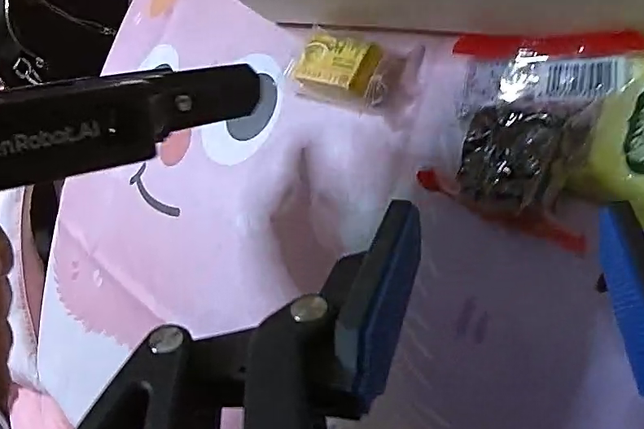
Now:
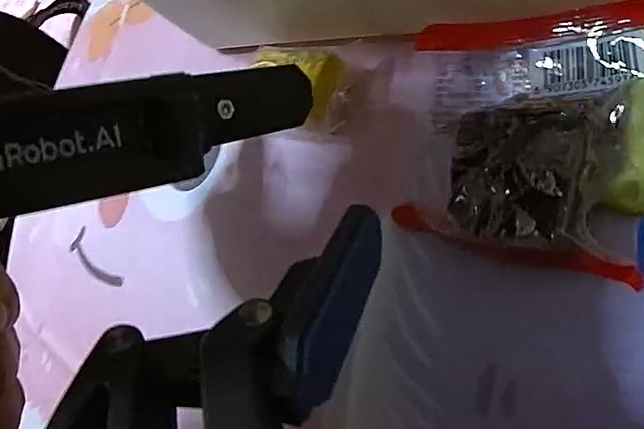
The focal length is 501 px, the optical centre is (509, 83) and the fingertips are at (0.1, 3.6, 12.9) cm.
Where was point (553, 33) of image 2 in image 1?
[554, 50]
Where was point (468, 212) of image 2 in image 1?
[468, 180]
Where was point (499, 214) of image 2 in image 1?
[490, 185]
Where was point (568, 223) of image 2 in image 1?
[536, 199]
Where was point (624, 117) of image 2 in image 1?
[592, 124]
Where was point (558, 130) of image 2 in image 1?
[541, 128]
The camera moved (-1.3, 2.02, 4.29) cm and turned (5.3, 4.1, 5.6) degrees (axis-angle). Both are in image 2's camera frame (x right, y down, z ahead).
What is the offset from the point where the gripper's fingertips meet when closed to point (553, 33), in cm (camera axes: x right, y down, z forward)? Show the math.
Same point in image 1: (554, 50)
Lens distortion: small
Corrected for the turn = (554, 50) rotated by (-5.3, -4.1, -5.6) degrees = (517, 94)
Parallax in y = 94 − 33 = 61 px
Pixels from centre = 94 − 83 = 11 px
Depth = (focal length × move down − pixels from centre × move ahead) / parallax = (501 × 2.02 − 11 × 4.29) / 61 = (1012.02 − 47.19) / 61 = 964.83 / 61 = 15.8 cm
Right of the camera = (x − centre x) × depth / focal length = (553 − 509) × 15.8 / 501 = 1.4 cm
Down from the camera = (y − centre y) × depth / focal length = (33 − 83) × 15.8 / 501 = -1.6 cm
From the fingertips = (right, down, depth) − fingertips = (1.4, -1.6, 15.8) − (0.1, 3.6, 12.9) = (1.3, -5.2, 2.9) cm
Between the fingers? no
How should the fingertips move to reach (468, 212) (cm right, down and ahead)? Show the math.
Same point in image 1: (468, 180)
Lens distortion: too large to triangulate
Depth by eye ≈ 13.7 cm
Right of the camera = (x − centre x) × depth / focal length = (468 − 509) × 13.7 / 501 = -1.1 cm
Down from the camera = (y − centre y) × depth / focal length = (212 − 83) × 13.7 / 501 = 3.5 cm
From the fingertips = (right, down, depth) − fingertips = (-1.1, 3.5, 13.7) − (0.1, 3.6, 12.9) = (-1.2, -0.1, 0.8) cm
Between the fingers? maybe
